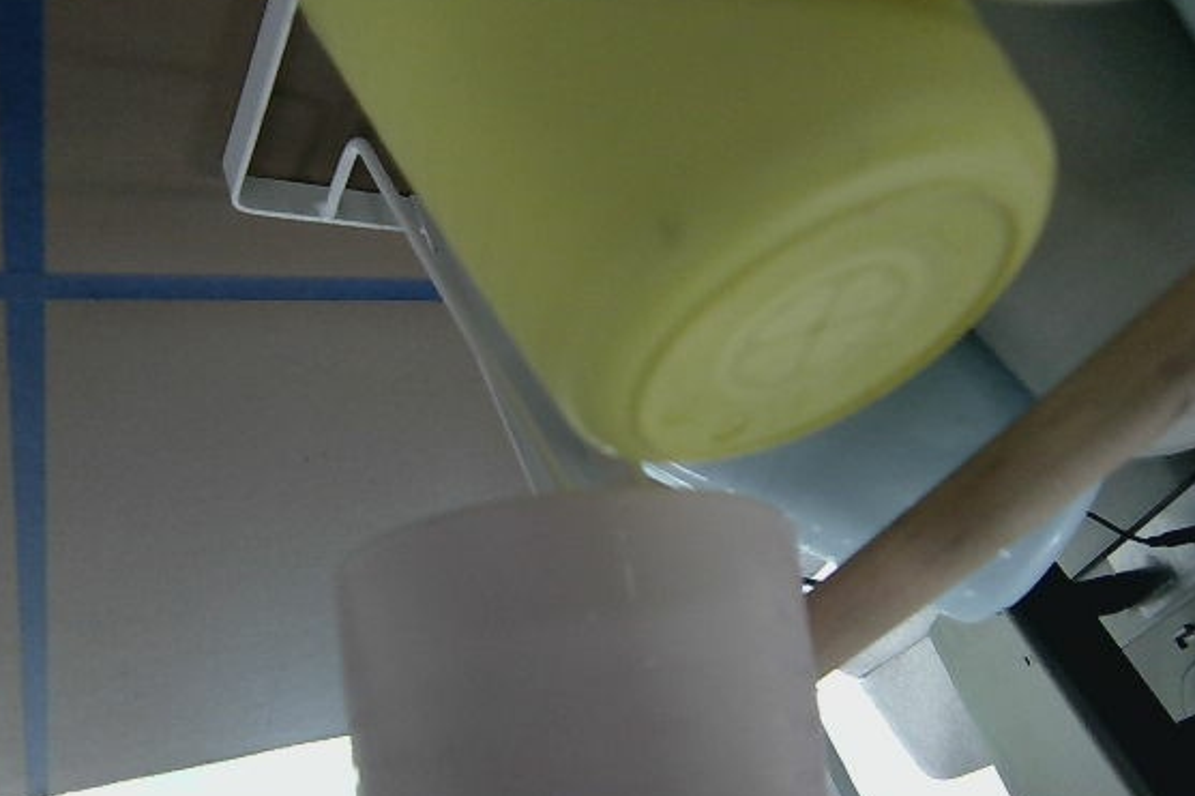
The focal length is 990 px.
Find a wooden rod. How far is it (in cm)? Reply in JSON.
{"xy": [998, 524], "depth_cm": 14.1}
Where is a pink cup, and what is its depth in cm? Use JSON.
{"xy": [580, 739], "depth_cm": 10.5}
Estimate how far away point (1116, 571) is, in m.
0.57
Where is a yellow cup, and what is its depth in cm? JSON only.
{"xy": [668, 181], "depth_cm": 8.8}
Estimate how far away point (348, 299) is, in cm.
31.5
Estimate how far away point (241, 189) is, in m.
0.26
